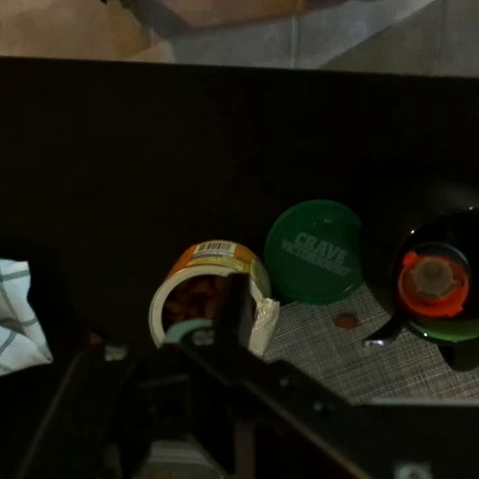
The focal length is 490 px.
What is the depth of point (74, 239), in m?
0.400
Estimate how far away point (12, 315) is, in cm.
37.3
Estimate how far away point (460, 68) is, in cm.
110.7
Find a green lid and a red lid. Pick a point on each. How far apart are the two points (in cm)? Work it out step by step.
Green lid: at (313, 235), depth ≈ 40.0 cm
Red lid: at (434, 275), depth ≈ 28.2 cm
Offset across the image ≈ 6.8 cm
Depth offset = 40.0 - 28.2 = 11.8 cm
Total distance = sqrt(offset across the image^2 + depth offset^2) = sqrt(6.8^2 + 11.8^2) = 13.6 cm
